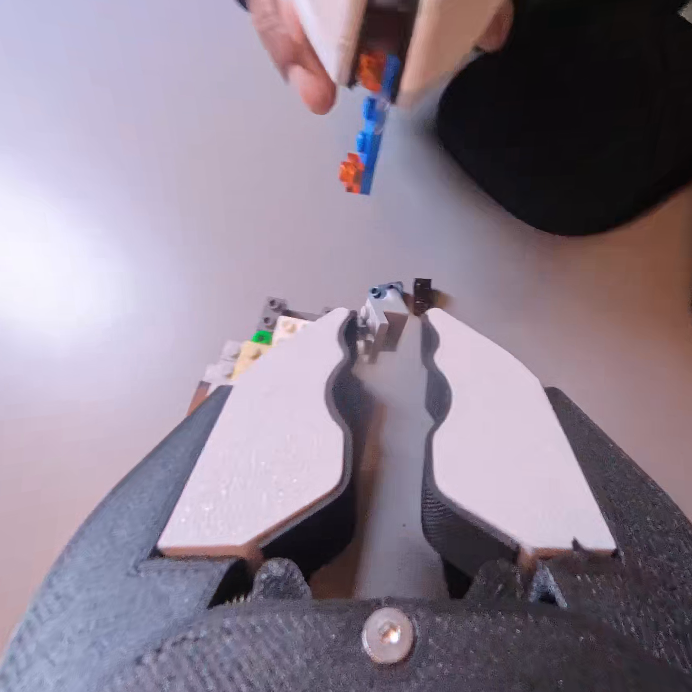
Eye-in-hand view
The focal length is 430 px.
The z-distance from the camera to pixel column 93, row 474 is 174 mm.
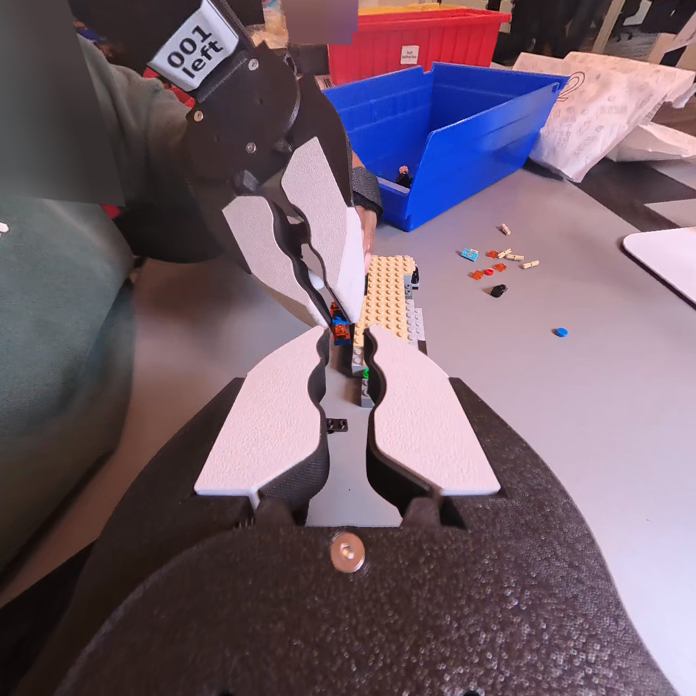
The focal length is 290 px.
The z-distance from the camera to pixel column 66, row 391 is 187 mm.
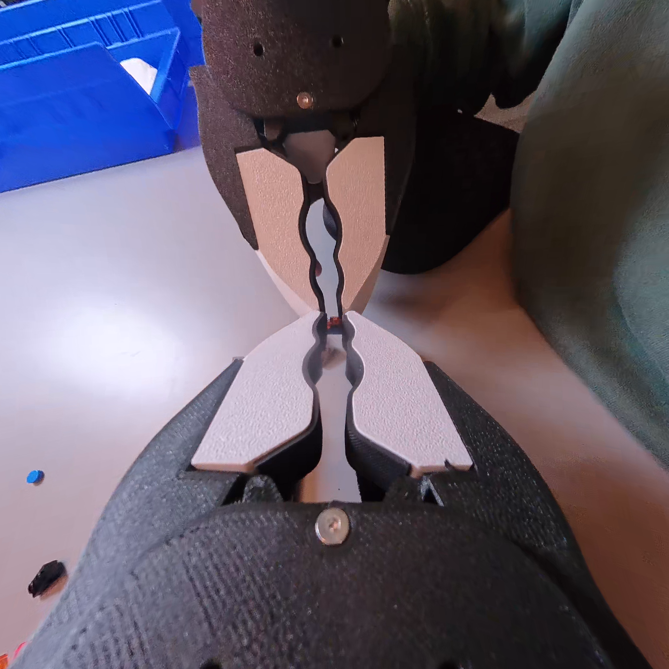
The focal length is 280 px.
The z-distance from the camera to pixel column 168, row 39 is 384 mm.
